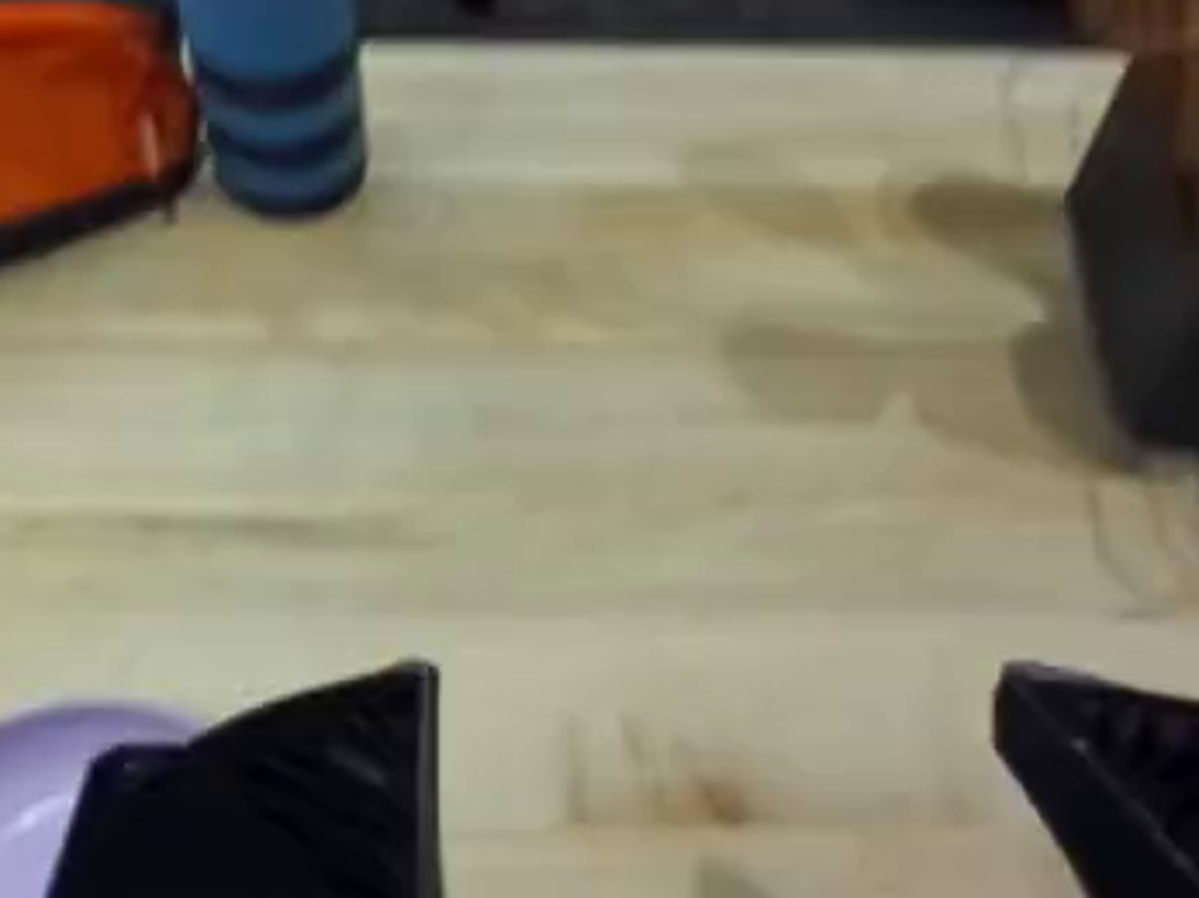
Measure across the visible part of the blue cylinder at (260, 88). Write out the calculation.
Physical span ≈ 7.1 cm
Opposite edges: (199, 91), (361, 85)
Span in the image = √((361 - 199)² + (91 - 85)²) = 162 px
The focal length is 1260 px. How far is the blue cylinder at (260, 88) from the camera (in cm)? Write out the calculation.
Distance = focal length · physical span / span in the image = 1260 · 7.1 / 162 = 55.2 cm
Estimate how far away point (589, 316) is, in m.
0.59
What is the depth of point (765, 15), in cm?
188.1
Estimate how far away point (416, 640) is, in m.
0.53
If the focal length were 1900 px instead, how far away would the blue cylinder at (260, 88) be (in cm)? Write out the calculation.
Distance = focal length · physical span / span in the image = 1900 · 7.1 / 162 = 83.3 cm
